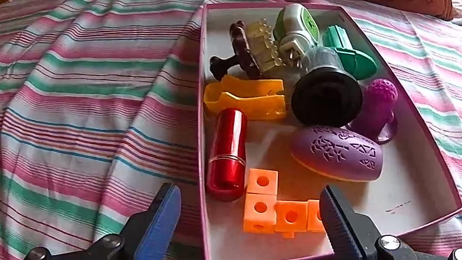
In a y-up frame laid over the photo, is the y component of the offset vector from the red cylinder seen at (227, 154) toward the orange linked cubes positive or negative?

Negative.

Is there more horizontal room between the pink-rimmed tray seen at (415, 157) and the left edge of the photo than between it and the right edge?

Yes.

